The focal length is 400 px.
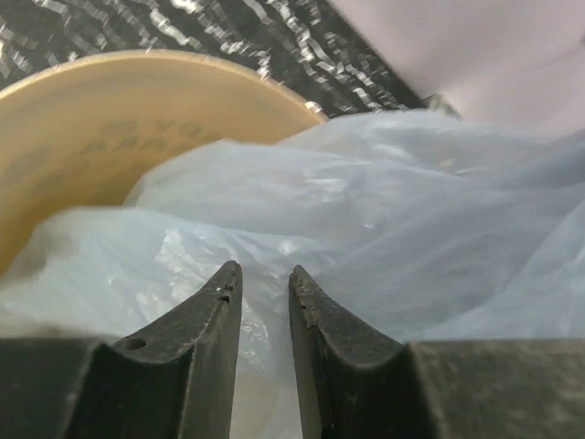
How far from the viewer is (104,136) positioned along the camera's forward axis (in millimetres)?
215

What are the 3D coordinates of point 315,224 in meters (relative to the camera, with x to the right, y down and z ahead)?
(0.009, 0.002, 0.162)

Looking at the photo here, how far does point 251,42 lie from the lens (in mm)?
544

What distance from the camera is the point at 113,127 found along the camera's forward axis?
209 millimetres

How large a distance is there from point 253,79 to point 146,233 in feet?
0.31

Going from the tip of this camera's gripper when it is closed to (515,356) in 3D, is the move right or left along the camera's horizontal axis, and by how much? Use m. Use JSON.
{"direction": "right", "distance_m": 0.030}

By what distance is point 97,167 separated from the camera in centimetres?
24.2

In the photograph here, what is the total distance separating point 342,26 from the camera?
672 millimetres

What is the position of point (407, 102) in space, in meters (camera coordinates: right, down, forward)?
(0.204, -0.208, 0.721)

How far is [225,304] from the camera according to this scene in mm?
100

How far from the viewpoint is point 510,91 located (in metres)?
0.72

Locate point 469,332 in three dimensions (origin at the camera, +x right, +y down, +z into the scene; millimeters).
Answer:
(57, 36, 130)

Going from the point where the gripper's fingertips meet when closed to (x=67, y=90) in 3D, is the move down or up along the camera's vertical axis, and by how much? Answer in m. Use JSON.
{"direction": "up", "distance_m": 0.072}

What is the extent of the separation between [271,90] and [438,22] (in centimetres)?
59.3

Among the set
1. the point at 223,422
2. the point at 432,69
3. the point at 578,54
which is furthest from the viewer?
the point at 432,69

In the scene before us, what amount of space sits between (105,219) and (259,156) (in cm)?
7.2

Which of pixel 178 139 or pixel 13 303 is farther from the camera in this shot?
pixel 178 139

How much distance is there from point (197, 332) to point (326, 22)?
2.205ft

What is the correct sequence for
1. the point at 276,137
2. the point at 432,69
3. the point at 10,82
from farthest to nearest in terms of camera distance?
the point at 432,69 → the point at 10,82 → the point at 276,137

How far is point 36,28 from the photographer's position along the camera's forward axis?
1.249ft

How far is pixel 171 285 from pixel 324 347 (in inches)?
3.74

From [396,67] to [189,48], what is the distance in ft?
1.34

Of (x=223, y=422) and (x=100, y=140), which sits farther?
(x=100, y=140)

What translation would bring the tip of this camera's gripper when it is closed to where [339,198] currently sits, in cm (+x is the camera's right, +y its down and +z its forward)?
(3.0, -2.8, 1.4)

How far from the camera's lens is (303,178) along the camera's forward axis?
16.8 cm

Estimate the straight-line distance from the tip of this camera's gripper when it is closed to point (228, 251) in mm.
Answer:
19

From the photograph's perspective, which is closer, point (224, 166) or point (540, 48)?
point (224, 166)
